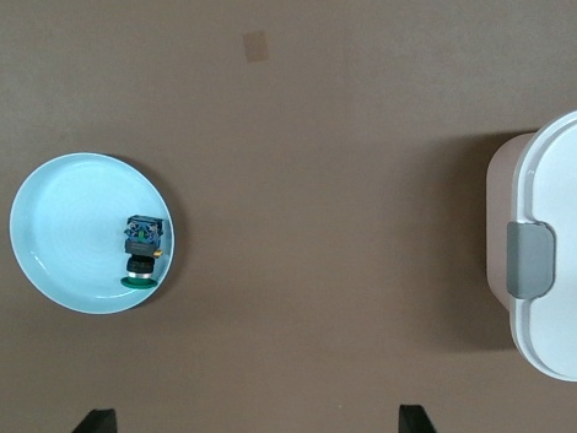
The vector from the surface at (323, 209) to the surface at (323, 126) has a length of 9.1 centimetres.
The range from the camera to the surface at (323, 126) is 52.2 centimetres.
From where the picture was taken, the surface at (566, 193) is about 37.6 centimetres away.
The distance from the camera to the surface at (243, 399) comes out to 58.0 centimetres.
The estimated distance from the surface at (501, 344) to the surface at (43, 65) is 61.0 centimetres.
